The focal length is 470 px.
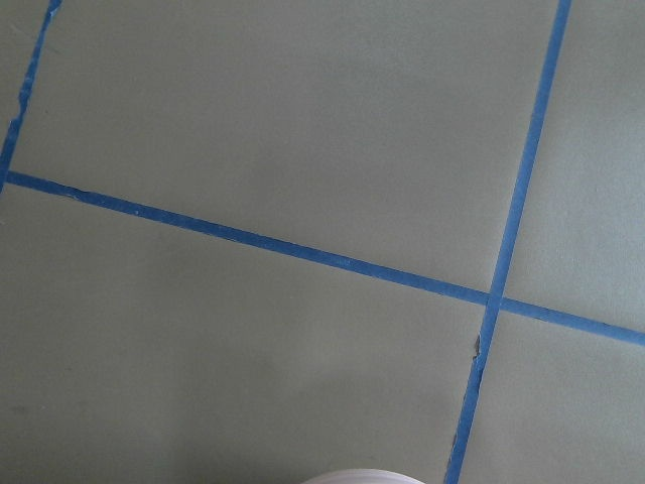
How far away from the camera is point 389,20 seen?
1.244 ft

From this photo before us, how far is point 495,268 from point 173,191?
0.261 m

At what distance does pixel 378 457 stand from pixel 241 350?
133mm

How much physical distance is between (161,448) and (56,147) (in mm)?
250

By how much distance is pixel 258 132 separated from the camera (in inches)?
14.68

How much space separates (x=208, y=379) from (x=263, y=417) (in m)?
0.052

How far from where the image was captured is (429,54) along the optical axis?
1.237ft

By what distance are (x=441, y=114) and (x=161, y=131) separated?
225 mm

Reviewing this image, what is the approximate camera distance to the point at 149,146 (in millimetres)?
372

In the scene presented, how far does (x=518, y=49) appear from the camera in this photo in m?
0.378

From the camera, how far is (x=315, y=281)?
366 mm

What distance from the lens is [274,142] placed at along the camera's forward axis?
37.2 centimetres

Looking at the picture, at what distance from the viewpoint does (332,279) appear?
366 mm

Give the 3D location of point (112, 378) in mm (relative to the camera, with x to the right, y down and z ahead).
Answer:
(-164, 107, 361)

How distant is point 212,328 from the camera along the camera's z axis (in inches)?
14.31

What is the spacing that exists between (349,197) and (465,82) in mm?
132

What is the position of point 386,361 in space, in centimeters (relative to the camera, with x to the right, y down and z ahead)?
(4.9, 9.4, 36.2)

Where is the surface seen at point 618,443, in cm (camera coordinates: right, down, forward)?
(22.9, 15.7, 36.0)
